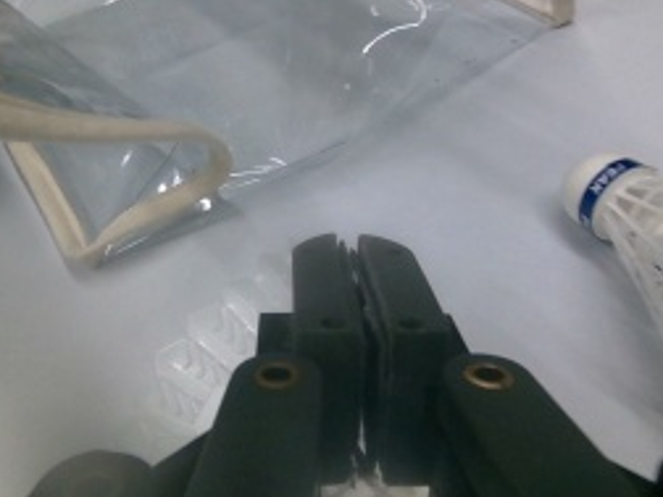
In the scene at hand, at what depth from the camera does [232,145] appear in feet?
0.803

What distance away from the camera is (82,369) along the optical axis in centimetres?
18.5

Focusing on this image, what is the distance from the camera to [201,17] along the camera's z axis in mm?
314

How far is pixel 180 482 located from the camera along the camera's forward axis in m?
0.058

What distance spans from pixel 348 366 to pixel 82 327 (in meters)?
0.145

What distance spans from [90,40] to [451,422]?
320 millimetres

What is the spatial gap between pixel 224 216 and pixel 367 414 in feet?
0.488

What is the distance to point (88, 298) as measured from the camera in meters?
0.202

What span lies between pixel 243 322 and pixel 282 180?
0.066m

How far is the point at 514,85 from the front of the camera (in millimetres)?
248

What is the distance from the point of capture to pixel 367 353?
83 mm

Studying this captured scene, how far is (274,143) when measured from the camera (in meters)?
0.243

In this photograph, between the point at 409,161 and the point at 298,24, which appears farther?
the point at 298,24

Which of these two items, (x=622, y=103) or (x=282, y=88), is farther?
(x=282, y=88)

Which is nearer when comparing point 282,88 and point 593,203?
point 593,203

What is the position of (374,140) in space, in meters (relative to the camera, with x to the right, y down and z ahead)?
(0.017, -0.044, 0.237)

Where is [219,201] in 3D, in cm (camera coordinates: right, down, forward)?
(-4.5, -1.9, 22.5)

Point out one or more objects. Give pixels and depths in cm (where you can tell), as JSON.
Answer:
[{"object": "white shuttlecock", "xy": [227, 337], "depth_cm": 18.7}, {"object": "blue band", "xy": [601, 180]}]
